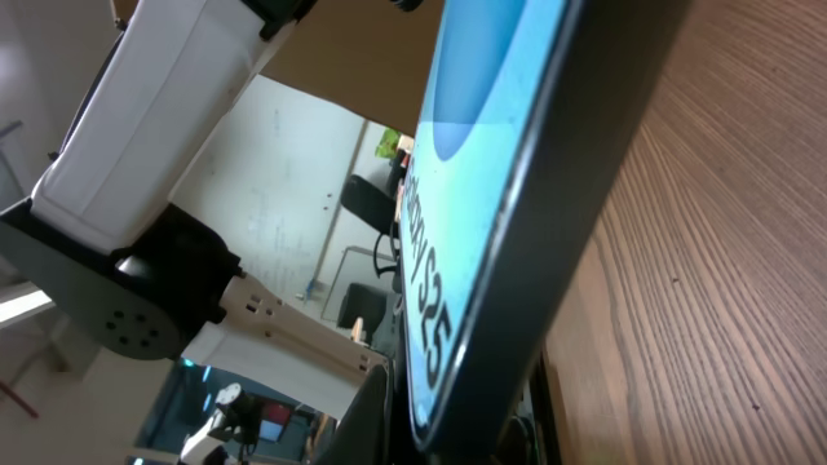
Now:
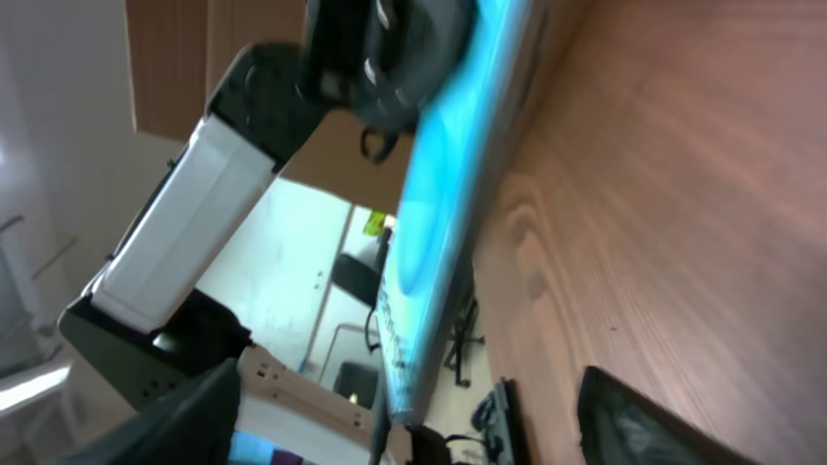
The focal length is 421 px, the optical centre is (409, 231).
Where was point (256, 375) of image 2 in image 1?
[245, 309]
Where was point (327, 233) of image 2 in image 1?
[338, 152]
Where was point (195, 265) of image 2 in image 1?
[155, 176]
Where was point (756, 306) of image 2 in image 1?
out of view
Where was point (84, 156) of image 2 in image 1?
[80, 58]
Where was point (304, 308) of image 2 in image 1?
[313, 228]
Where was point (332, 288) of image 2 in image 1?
[342, 210]
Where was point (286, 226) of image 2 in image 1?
[295, 144]
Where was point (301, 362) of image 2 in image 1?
[310, 281]
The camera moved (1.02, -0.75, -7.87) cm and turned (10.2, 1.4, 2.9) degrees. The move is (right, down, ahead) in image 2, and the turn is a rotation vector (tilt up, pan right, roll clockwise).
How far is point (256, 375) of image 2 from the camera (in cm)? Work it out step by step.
Match in image 1: (245, 309)
Lens distortion: small
Corrected for the turn = (245, 309) rotated by (-10.2, -1.4, -2.9) degrees = (230, 401)
Disparity in x = 230 − 256 = -26 px
Pixels from centre = 230 − 409 = -179 px
Depth = (focal length × move right − pixels from centre × move ahead) / disparity = (421 × 1.02 − (-179) × (-7.87)) / (-26) = (429.42 − 1408.73) / (-26) = -979.31 / (-26) = 37.7 cm
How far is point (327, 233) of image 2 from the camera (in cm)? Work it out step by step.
Match in image 1: (338, 152)
Lens distortion: small
Corrected for the turn = (338, 152) rotated by (-10.2, -1.4, -2.9) degrees = (327, 232)
Disparity in y = 232 − 233 = -1 px, too small to triangulate
Depth ≈ 287.9 cm
